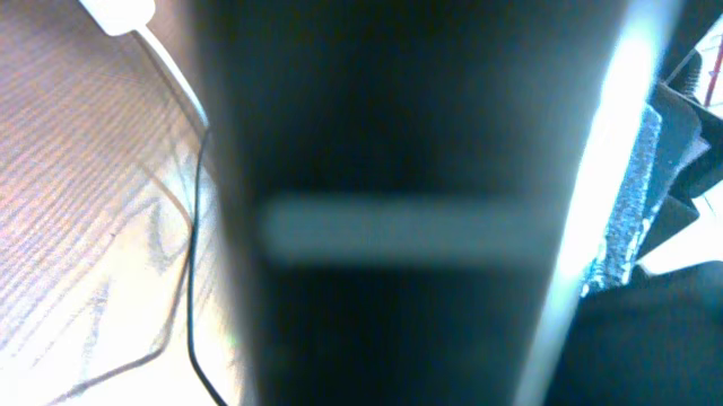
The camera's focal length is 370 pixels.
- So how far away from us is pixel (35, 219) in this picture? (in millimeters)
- About 230 millimeters from the camera.
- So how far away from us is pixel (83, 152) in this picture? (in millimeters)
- About 270 millimeters from the camera.
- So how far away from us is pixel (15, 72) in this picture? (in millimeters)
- About 239 millimeters from the camera.
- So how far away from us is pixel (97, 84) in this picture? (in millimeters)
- About 296 millimeters from the camera.
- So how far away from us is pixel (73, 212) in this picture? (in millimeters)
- About 253 millimeters from the camera.
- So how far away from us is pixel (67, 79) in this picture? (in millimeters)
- About 271 millimeters from the camera.
